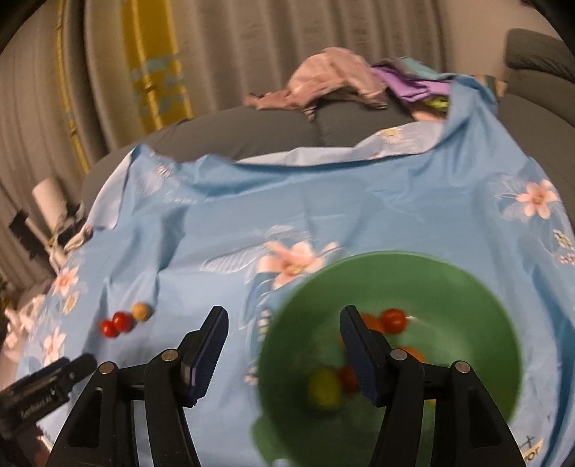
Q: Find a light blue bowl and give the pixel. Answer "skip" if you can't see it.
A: skip
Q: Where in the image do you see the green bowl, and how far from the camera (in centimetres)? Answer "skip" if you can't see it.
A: (475, 293), 15.1 centimetres
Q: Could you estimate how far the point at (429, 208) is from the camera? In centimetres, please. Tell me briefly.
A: The depth is 38.1 centimetres.
